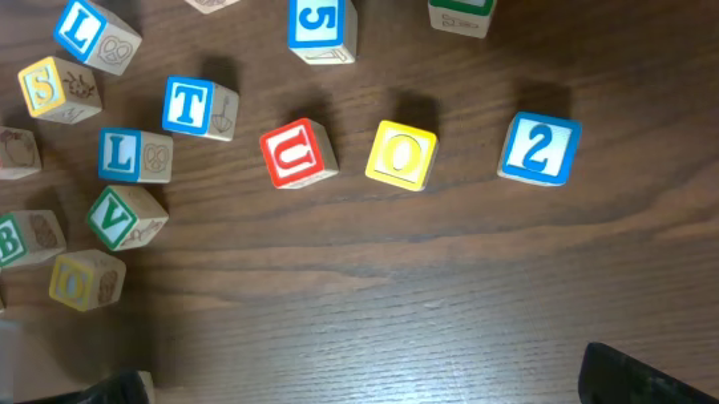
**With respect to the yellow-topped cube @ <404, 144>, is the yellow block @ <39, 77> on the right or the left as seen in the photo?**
left

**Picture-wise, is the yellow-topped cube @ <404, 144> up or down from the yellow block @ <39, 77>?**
down

